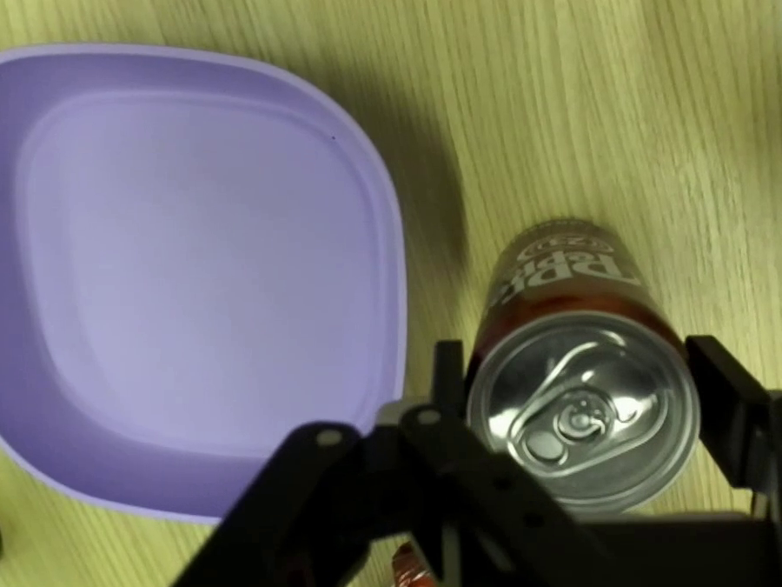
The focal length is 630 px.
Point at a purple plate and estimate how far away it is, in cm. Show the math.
Position in the image: (162, 210)
Endpoints: (163, 48), (163, 516)
Apparent size = 516 - 48 = 468 px
Actual size ≈ 18.5 cm
Distance from the camera = focal length · actual size / apparent size = 630 · 18.5 / 468 = 24.9 cm
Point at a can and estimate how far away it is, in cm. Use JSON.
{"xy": [582, 390], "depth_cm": 14.9}
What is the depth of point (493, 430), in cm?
15.3
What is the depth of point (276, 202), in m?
0.247
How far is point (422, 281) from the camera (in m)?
0.253
